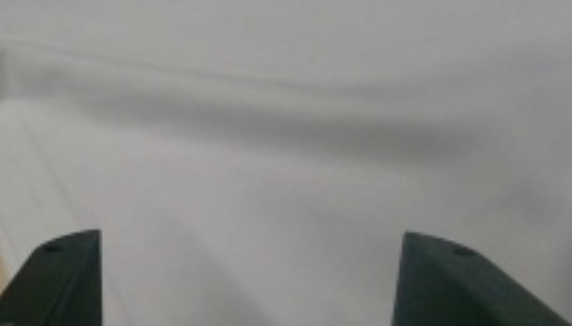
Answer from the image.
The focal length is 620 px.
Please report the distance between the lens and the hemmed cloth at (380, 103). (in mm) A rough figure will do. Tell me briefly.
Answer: Roughly 154 millimeters.
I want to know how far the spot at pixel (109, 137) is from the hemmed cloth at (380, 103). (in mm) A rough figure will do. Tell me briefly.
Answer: Roughly 74 millimeters in a straight line.
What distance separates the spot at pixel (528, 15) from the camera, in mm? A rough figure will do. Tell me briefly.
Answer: Roughly 156 millimeters from the viewpoint.
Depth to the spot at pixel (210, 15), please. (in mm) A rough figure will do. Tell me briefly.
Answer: The spot at pixel (210, 15) sits about 183 millimeters away.
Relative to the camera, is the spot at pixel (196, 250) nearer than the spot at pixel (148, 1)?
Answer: Yes.
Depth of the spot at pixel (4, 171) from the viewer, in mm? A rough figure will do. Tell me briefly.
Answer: I'd say 175 millimeters.
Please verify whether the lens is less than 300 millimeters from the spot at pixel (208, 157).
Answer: Yes.
